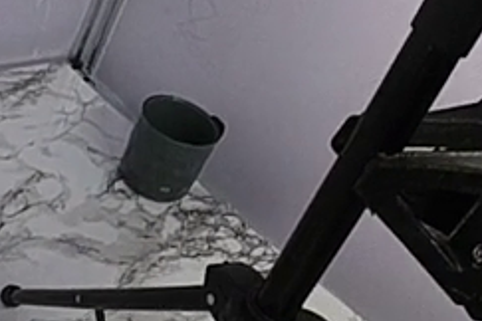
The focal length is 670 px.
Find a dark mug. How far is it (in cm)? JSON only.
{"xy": [169, 149], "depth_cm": 67.7}
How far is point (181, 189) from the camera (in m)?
0.720
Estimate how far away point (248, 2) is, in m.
0.808
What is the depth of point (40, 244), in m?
0.570
